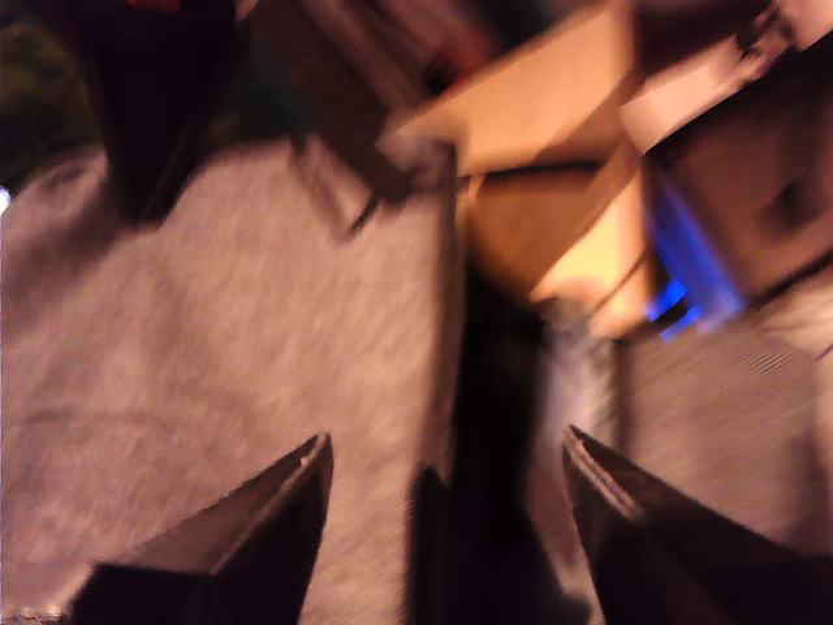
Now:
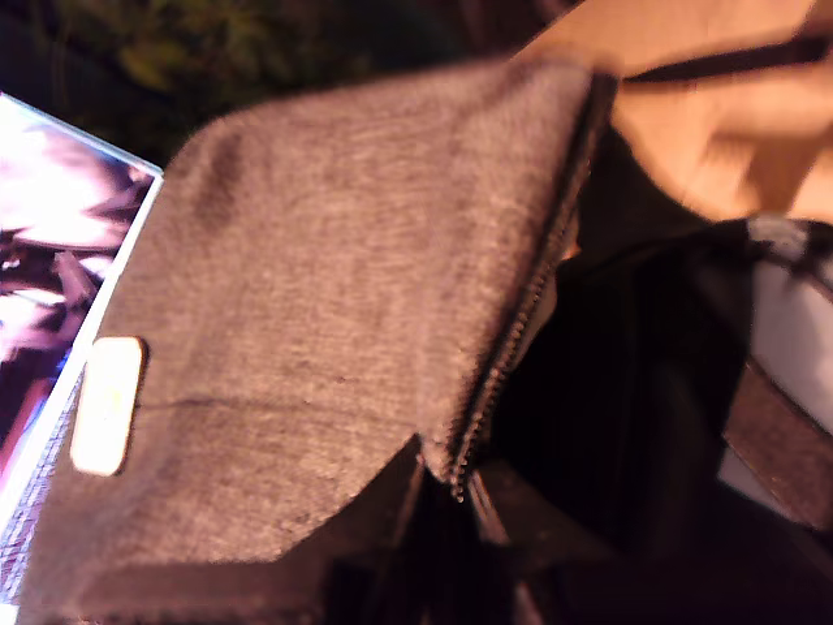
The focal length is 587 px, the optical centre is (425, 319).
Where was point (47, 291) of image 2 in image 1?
out of view
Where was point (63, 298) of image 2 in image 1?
out of view
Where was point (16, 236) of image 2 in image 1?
out of view
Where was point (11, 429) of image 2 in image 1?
out of view
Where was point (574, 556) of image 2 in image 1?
on the gripper
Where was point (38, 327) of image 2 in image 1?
out of view
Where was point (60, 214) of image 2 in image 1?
out of view
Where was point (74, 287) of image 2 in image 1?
out of view
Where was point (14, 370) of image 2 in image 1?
out of view
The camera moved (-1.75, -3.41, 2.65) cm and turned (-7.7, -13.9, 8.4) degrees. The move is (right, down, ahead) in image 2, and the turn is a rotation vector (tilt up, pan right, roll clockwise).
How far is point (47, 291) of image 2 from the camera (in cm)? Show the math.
In image 1: out of view, so can't triangulate
Depth by eye ≈ 49.2 cm
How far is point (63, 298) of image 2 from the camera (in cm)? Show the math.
In image 1: out of view, so can't triangulate
Depth by eye ≈ 49.7 cm
